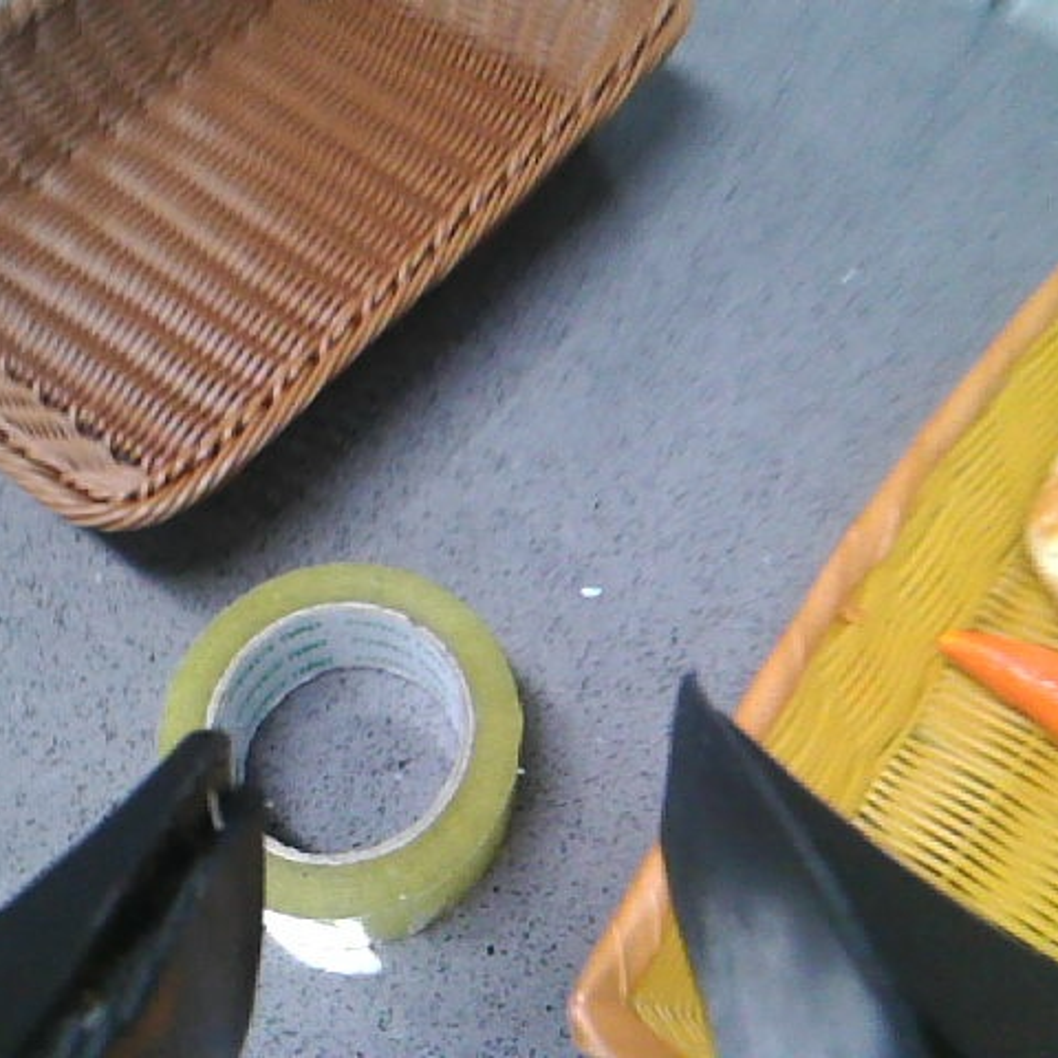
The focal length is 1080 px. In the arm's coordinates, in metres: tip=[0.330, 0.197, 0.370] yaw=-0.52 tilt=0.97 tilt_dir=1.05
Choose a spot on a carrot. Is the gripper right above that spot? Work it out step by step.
Carrot: at (1056, 691)
Going straight down, the gripper lands: below the picture
Error right in the picture ≈ 0.186 m
Error up in the picture ≈ 0.105 m
Picture right, in the arm's axes = (cos(yaw), sin(yaw)) = (cos(-0.52), sin(-0.52)) = (0.868, -0.497)
Picture up, in the arm's axes = (-sin(yaw), cos(yaw)) = (0.497, 0.868)
Move = error right × picture right + error up × picture up = 0.186 × (0.868, -0.497) + 0.105 × (0.497, 0.868) = (0.214, -0.001) m
New position = tip + move = (0.330, 0.197) + (0.214, -0.001) = (0.544, 0.196) m
Distance to move = √(0.214² + (-0.001)²) = 0.214 m
Lined up (within 0.02 m)? 0.214 ≥ 0.02, so no
